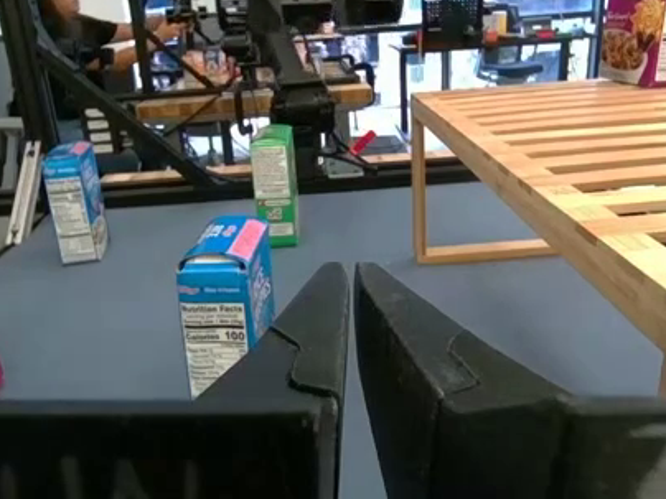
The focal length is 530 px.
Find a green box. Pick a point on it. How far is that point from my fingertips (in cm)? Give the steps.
Where the fingertips would meet: at (354, 288), depth ≈ 10.9 cm
Green box: at (272, 139), depth ≈ 55.5 cm
Forward = object depth - fingertip depth = 55.5 - 10.9 = 44.6 cm
Right of the fingertips ≈ -4.2 cm
Down from the fingertips ≈ -7.9 cm
Total distance = √(forward² + right² + down²) = √(44.6² + (-4.2)² + (-7.9)²) = 45.5 cm
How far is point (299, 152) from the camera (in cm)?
74.7
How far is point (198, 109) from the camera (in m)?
1.779
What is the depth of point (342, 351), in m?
0.069
